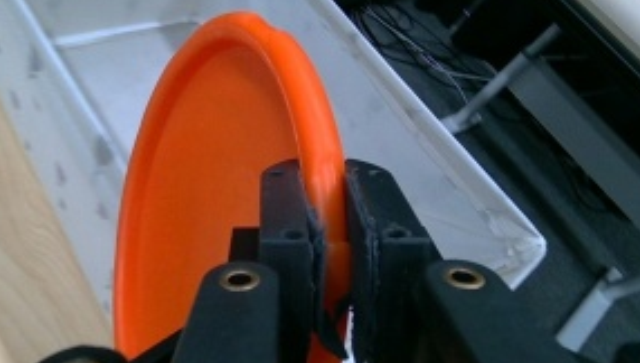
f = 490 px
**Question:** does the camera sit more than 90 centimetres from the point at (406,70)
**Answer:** yes

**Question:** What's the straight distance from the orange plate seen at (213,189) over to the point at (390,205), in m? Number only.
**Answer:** 0.128

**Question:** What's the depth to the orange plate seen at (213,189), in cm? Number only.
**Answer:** 20.4

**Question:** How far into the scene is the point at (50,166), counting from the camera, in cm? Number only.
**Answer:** 38.0

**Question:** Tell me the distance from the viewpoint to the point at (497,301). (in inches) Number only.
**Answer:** 2.7

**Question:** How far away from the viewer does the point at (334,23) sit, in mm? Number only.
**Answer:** 479

